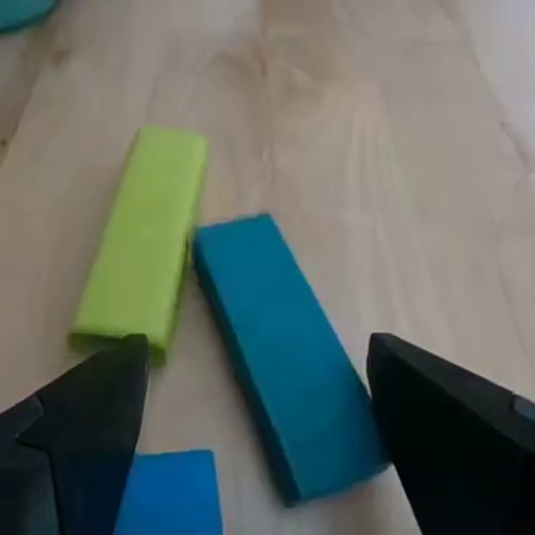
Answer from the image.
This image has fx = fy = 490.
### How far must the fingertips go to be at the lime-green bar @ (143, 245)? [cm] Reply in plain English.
The Euclidean distance from the gripper fingertips to the lime-green bar @ (143, 245) is 4.3 centimeters.

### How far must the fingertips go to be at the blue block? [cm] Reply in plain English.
The Euclidean distance from the gripper fingertips to the blue block is 3.4 centimeters.

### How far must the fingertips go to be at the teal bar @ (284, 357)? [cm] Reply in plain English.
The Euclidean distance from the gripper fingertips to the teal bar @ (284, 357) is 0.7 centimeters.

